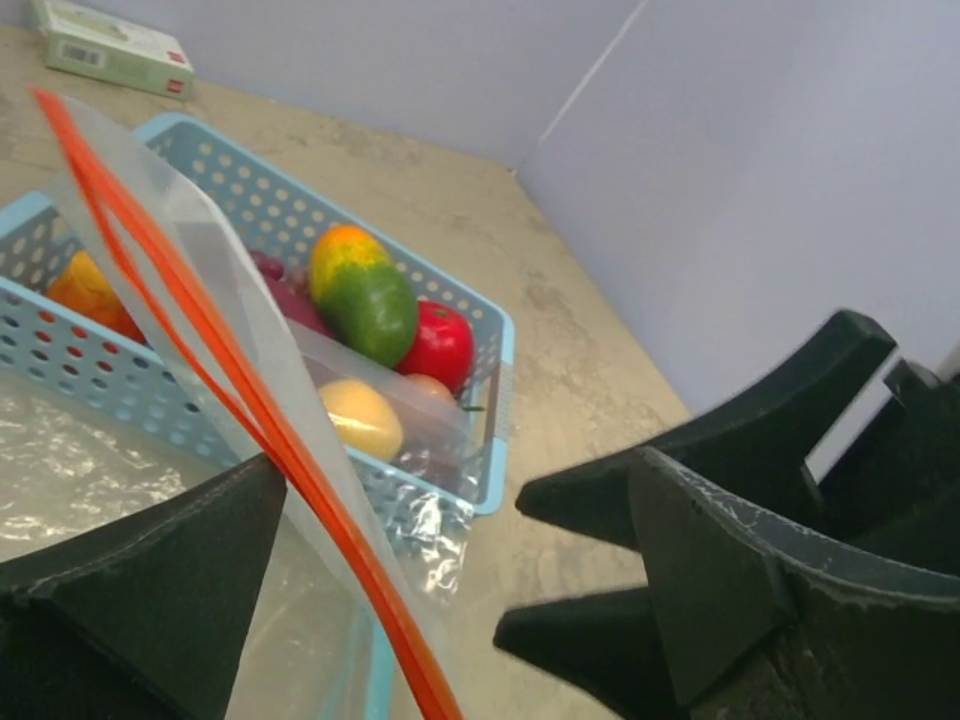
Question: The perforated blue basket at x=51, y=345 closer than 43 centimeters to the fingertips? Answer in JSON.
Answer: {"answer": true}

